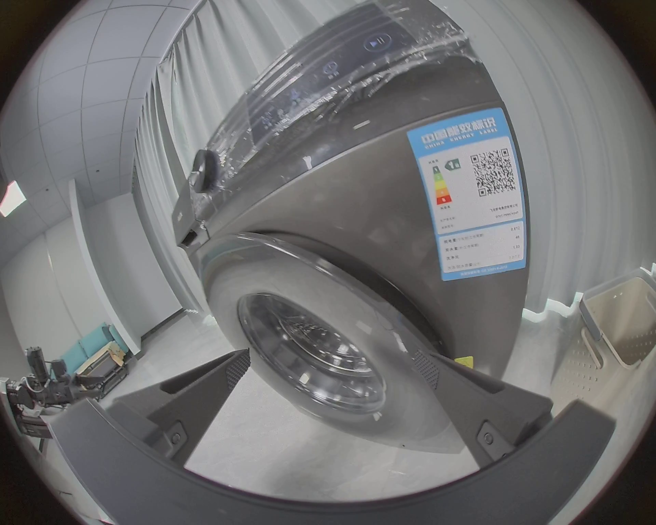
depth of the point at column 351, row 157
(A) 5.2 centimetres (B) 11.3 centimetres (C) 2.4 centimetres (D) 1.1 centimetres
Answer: B
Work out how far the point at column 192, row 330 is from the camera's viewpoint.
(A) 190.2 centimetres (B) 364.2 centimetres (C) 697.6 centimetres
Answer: A
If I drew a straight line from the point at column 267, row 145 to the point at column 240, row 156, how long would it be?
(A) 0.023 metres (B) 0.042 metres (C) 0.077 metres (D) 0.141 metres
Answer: B
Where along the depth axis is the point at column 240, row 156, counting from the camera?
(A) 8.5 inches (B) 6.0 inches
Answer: B
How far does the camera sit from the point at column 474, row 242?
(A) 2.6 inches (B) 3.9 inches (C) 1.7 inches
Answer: B
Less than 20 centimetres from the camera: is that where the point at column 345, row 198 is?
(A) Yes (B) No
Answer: A
